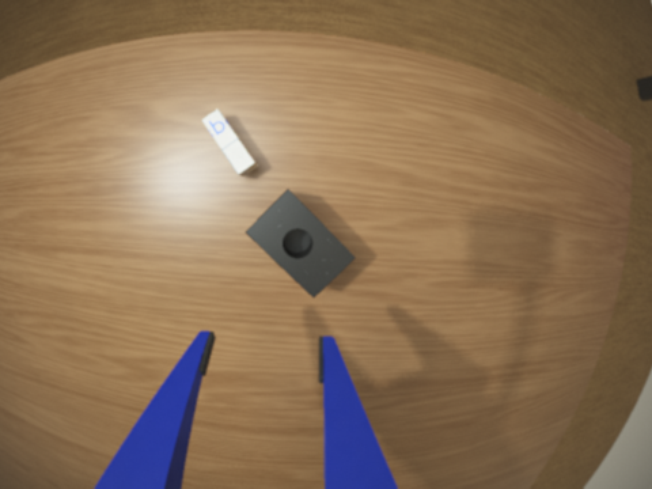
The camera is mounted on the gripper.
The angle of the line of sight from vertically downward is 11 degrees.
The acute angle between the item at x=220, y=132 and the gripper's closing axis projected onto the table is 55 degrees.
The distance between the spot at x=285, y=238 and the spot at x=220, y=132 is 9.0 cm.
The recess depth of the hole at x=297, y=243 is 2.3 cm.
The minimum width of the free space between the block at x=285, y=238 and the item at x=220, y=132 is 3.0 cm.
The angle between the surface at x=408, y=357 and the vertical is 90 degrees.
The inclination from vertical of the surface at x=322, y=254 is 90 degrees.
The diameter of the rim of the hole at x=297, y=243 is 1.9 cm.
